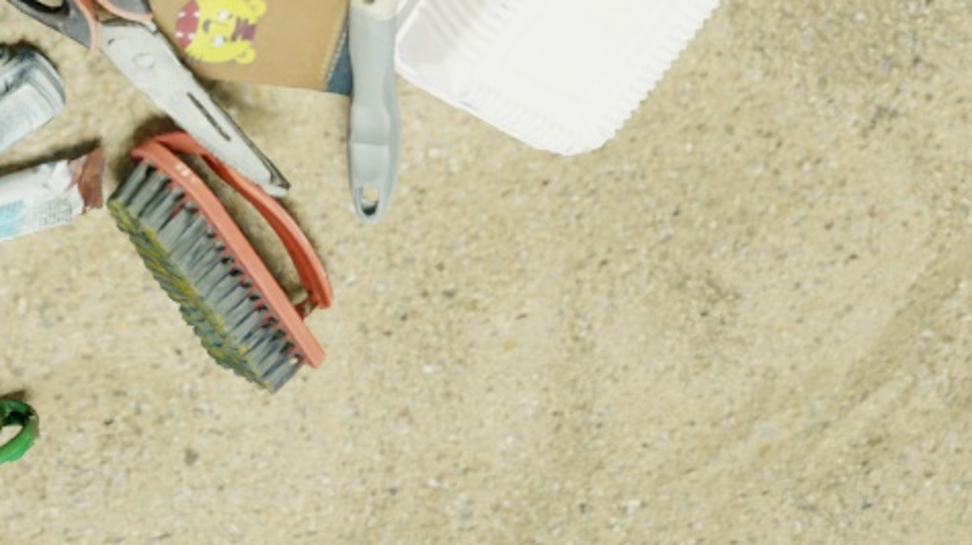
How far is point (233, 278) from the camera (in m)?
0.892
